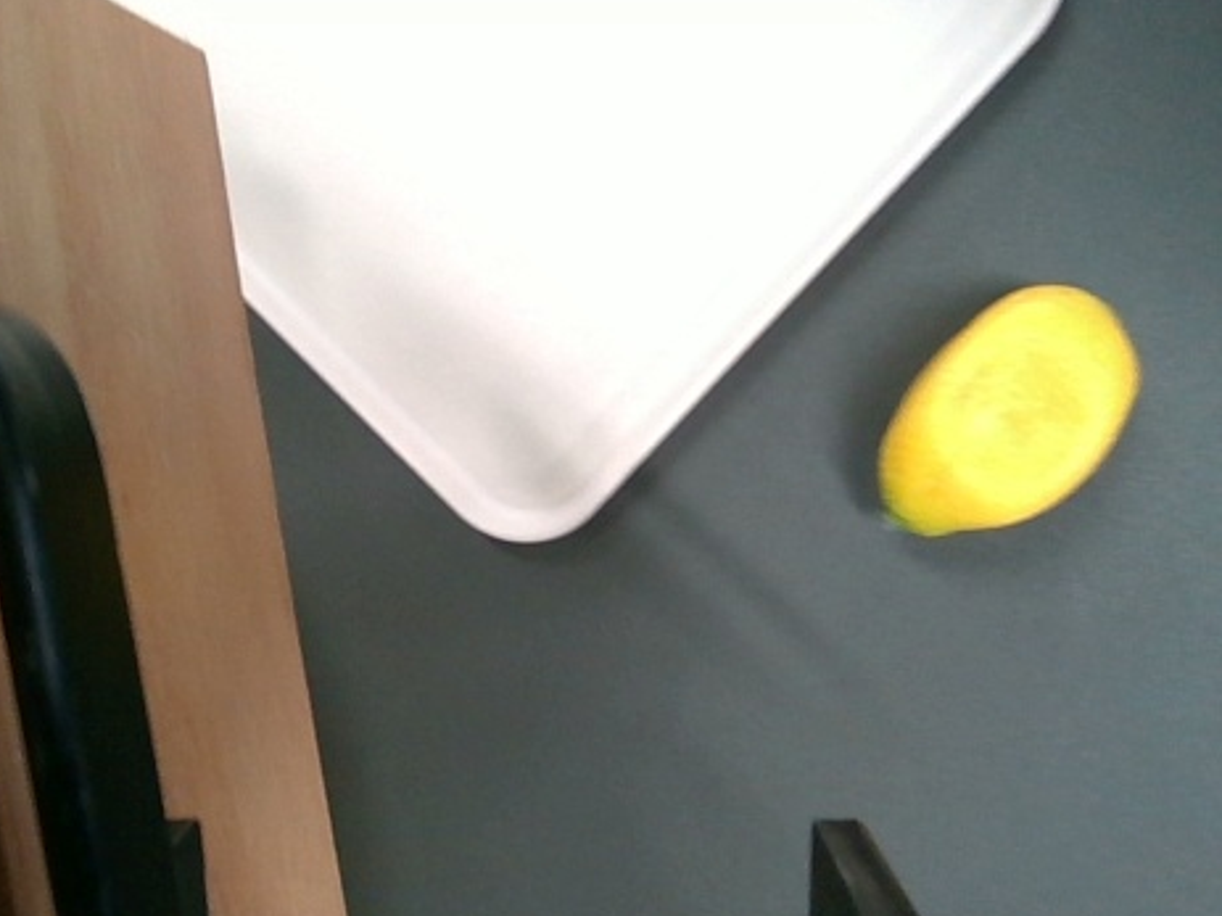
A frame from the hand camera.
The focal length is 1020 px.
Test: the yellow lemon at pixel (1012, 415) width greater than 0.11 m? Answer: no
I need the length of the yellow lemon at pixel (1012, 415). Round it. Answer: 0.08 m
